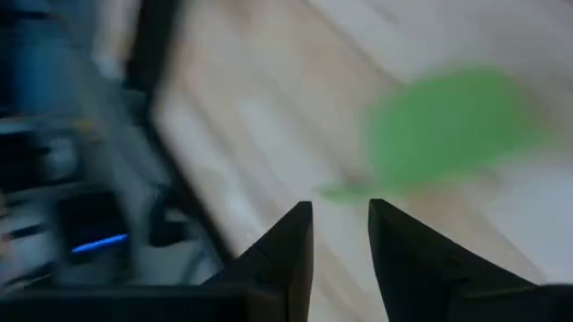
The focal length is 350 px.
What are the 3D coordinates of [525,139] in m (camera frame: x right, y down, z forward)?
(0.113, -0.010, 0.160)

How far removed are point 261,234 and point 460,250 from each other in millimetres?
269

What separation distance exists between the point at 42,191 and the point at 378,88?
3508mm

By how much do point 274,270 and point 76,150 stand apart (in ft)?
11.966

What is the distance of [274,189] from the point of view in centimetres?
30.4

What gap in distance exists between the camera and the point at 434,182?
19.7 cm

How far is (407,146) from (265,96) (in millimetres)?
132

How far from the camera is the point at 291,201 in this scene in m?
0.289

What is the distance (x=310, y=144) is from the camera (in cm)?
26.4

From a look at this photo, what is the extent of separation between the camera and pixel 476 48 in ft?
0.554

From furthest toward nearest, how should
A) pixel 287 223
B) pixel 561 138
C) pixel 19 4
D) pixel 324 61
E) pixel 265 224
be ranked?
pixel 19 4 → pixel 265 224 → pixel 324 61 → pixel 561 138 → pixel 287 223

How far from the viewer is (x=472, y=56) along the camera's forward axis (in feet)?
0.561

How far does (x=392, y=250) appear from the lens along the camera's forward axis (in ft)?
0.264

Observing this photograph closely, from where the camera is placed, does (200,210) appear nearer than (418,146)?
No

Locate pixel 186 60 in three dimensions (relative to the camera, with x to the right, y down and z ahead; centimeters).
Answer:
(-10.6, -10.6, 37.7)

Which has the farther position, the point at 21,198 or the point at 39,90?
the point at 39,90

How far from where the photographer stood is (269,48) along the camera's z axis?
28.0 cm
